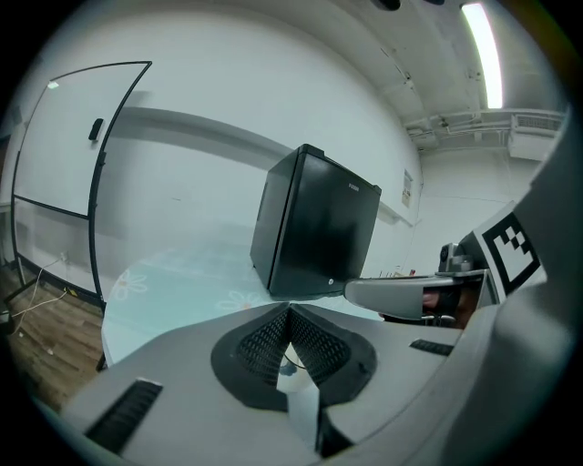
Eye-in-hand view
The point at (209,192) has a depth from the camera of 0.783m.
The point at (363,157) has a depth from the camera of 1.139m.
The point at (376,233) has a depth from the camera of 1.619m.
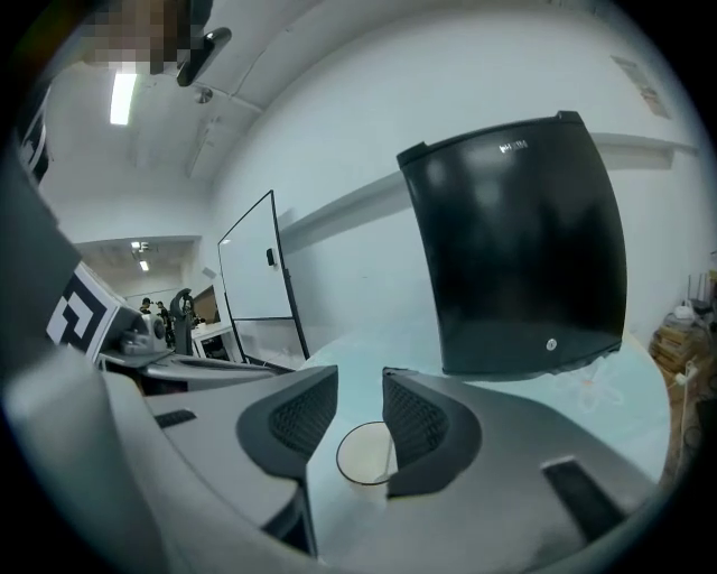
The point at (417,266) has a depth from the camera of 0.913m.
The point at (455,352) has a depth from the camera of 0.289m.
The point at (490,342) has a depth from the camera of 0.251m.
